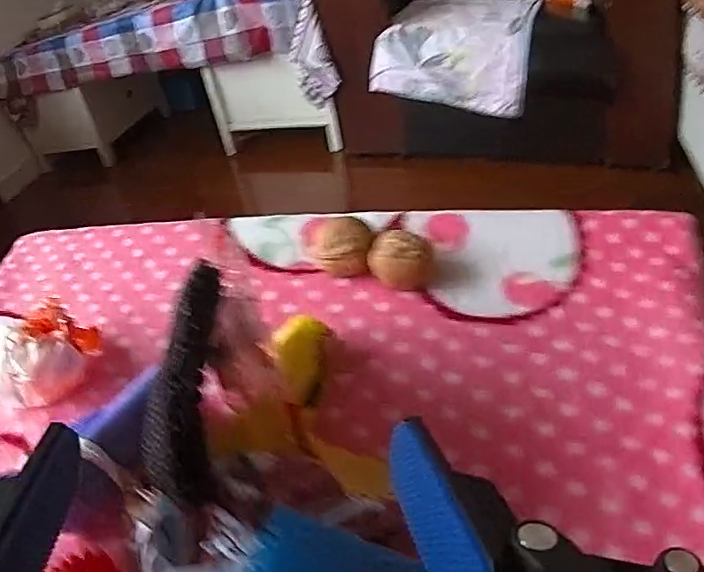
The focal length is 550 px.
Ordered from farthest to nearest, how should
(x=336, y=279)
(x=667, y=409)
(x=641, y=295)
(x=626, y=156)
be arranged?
(x=626, y=156) > (x=336, y=279) > (x=641, y=295) > (x=667, y=409)

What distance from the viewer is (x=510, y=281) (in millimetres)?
308

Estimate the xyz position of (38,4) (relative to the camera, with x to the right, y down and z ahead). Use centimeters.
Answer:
(-121.0, -116.8, 172.6)

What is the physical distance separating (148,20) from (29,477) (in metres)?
1.616

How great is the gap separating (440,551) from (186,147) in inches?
74.88

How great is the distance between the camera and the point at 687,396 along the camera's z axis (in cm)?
22.1

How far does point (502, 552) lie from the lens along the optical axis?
0.076m

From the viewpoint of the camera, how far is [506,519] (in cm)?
8.5

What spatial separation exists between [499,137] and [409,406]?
3.887 ft

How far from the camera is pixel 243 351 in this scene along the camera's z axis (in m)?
0.197

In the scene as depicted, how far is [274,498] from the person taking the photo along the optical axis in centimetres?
16.9

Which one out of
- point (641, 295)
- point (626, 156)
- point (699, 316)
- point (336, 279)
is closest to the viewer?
point (699, 316)

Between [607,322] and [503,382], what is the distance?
0.072m

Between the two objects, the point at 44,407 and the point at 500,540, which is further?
the point at 44,407

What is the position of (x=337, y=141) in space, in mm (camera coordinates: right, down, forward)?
(-34, -416, 1538)

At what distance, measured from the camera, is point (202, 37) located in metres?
1.382

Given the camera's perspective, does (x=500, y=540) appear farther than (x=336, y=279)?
No

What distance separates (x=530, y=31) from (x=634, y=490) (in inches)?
47.54

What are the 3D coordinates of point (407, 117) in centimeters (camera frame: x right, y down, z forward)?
(15.4, -43.2, 136.5)

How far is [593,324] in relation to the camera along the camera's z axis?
27.4cm

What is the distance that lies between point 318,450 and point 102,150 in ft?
6.188

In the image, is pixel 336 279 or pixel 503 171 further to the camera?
pixel 503 171

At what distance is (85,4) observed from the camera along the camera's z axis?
1748 mm
